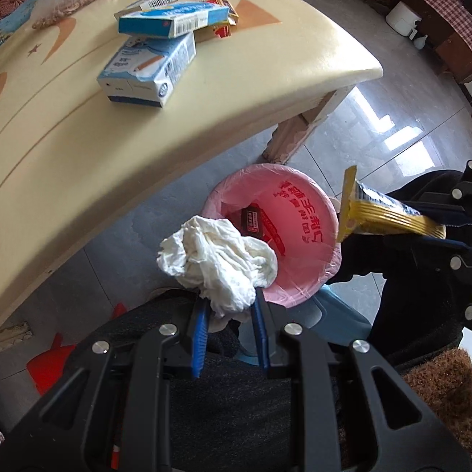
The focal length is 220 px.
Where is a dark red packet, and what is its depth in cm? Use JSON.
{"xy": [253, 222], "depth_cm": 56.9}
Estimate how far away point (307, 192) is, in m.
0.408
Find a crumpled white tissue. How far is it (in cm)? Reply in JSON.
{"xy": [217, 258], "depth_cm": 9.5}
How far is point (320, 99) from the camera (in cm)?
28.8
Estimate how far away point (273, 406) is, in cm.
19.6
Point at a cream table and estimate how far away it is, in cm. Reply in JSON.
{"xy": [50, 163], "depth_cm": 16.8}
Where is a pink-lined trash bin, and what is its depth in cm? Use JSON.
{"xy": [318, 232], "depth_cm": 43.5}
